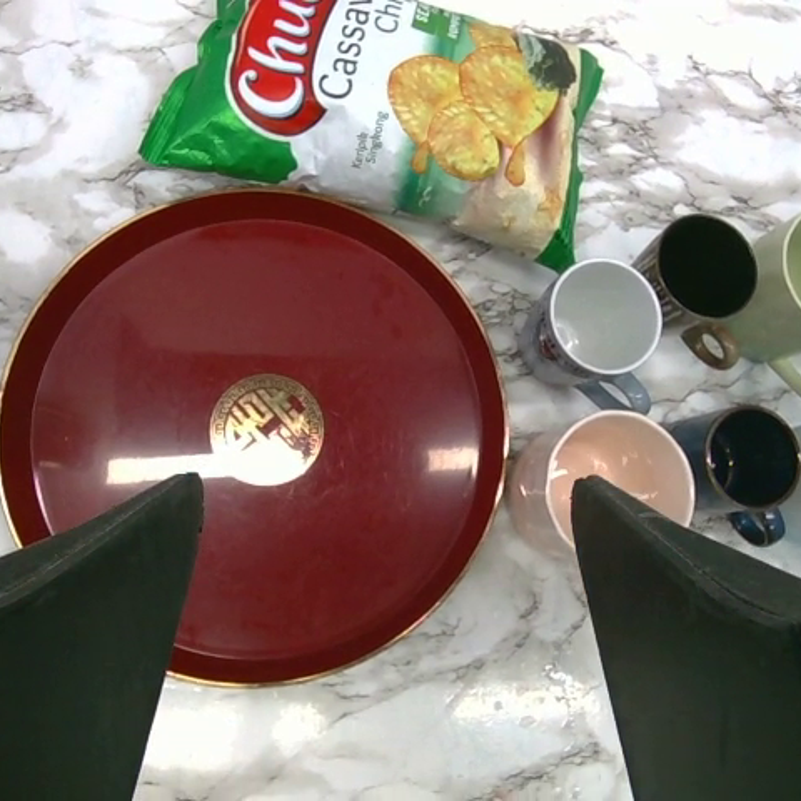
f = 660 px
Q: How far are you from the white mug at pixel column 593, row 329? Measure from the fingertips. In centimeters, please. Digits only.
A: 30.9
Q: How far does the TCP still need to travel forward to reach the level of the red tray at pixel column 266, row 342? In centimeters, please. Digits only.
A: 22.2
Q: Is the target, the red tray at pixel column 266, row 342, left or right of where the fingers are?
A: left
